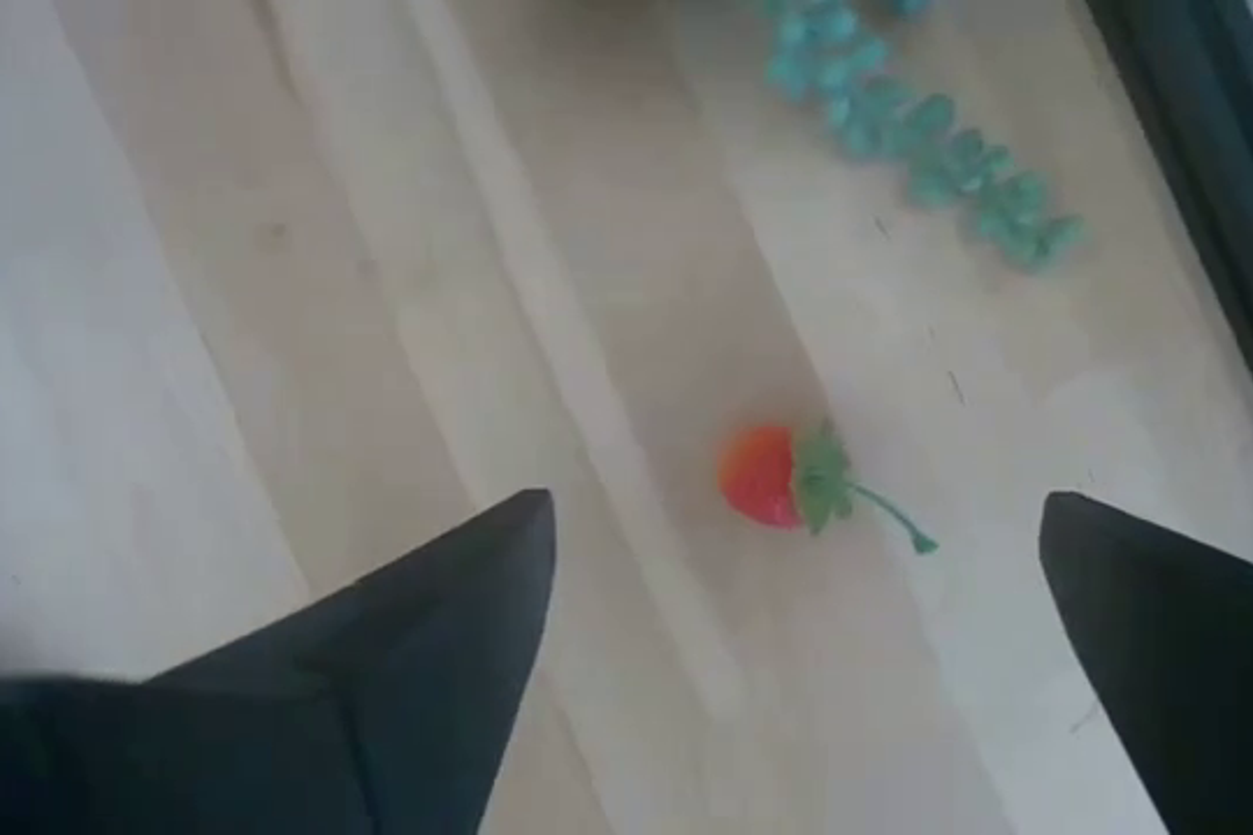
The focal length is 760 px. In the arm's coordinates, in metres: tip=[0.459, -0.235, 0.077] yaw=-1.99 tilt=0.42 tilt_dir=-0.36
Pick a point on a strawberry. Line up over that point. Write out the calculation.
Strawberry: at (787, 483)
Going straight down, the gripper lands at: (766, 514)
Offset right in the image ~ 0.005 m
Offset up in the image ~ 0.008 m
Image right, in the arm's axes = (cos(yaw), sin(yaw)) = (cos(-1.99), sin(-1.99)) = (-0.407, -0.913)
Image up, in the arm's axes = (-sin(yaw), cos(yaw)) = (0.913, -0.407)
Move = offset right * image right + offset up * image up = 0.005 * (-0.407, -0.913) + 0.008 * (0.913, -0.407) = (0.005, -0.008) m
Goal = tip + move = (0.459, -0.235) + (0.005, -0.008) = (0.464, -0.243) m
Distance to move = sqrt(0.005**2 + (-0.008)**2) = 0.009 m
Lined up to begin with (within 0.02 m)? 0.009 < 0.02, so yes
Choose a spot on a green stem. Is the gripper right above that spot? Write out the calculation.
Green stem: at (926, 546)
Going straight down, the gripper lands at: (766, 514)
Offset right in the image ~ 0.040 m
Offset up in the image ~ -0.008 m
Image right, in the arm's axes = (cos(yaw), sin(yaw)) = (cos(-1.99), sin(-1.99)) = (-0.407, -0.913)
Image up, in the arm's axes = (-sin(yaw), cos(yaw)) = (0.913, -0.407)
Move = offset right * image right + offset up * image up = 0.040 * (-0.407, -0.913) + (-0.008) * (0.913, -0.407) = (-0.024, -0.033) m
Goal = tip + move = (0.459, -0.235) + (-0.024, -0.033) = (0.435, -0.268) m
Distance to move = sqrt((-0.024)**2 + (-0.033)**2) = 0.041 m
Lined up (within 0.02 m)? 0.041 >= 0.02, so no
